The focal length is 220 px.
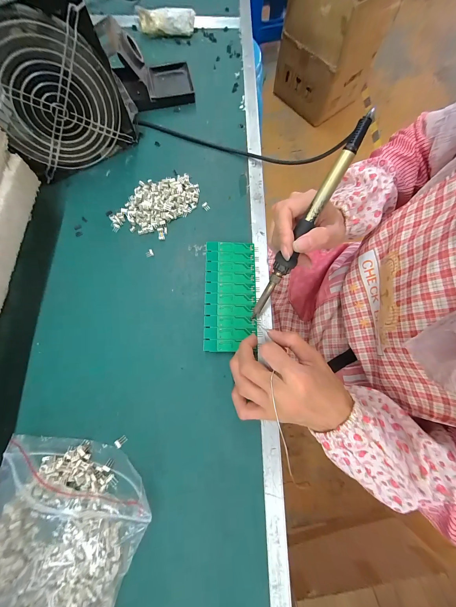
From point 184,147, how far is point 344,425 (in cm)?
41.3

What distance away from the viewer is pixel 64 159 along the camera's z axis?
29.8cm

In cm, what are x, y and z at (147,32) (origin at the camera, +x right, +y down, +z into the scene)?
(-14.1, -47.6, 38.9)

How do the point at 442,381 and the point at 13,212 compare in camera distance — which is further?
the point at 13,212

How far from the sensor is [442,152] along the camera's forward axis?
0.837 feet

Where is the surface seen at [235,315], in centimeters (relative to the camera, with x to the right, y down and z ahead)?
(0.9, 1.4, 26.5)

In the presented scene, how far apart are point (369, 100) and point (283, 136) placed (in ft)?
2.296

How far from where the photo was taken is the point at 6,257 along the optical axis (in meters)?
0.224

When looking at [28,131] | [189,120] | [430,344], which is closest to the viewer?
[430,344]

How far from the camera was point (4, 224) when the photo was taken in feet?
0.725

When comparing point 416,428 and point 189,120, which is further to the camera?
point 189,120

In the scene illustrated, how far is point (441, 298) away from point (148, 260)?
0.315 metres

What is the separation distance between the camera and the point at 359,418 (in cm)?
21.5

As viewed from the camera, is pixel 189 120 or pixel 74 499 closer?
pixel 74 499

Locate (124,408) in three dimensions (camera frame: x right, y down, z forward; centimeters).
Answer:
(-11.7, 11.8, 25.0)

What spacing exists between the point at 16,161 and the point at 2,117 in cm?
5.6

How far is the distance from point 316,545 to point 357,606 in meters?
0.267

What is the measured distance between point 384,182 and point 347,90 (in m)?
1.565

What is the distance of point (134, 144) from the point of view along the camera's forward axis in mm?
332

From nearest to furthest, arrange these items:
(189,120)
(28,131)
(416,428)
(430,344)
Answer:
(430,344), (416,428), (28,131), (189,120)

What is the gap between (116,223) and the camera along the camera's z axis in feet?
0.978

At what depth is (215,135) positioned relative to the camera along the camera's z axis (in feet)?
1.122

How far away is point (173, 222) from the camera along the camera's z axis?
30.4 cm
